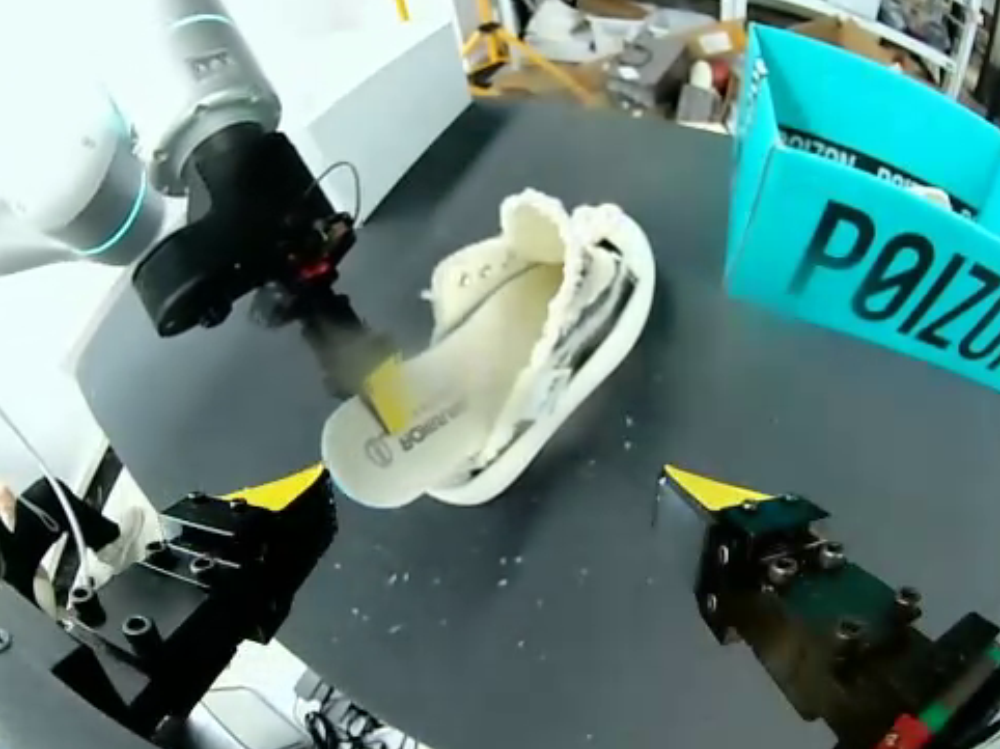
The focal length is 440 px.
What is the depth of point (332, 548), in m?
0.274
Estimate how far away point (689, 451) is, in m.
0.275
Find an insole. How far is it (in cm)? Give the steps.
Location: (461, 380)
Edge pixels: (430, 349), (491, 430)
Size in the image = √((491 - 430)² + (430 - 349)²) = 101 px
True size ≈ 6.1 cm
Distance = focal length · true size / size in the image = 440 · 6.1 / 101 = 26.6 cm
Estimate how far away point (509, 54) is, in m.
2.123
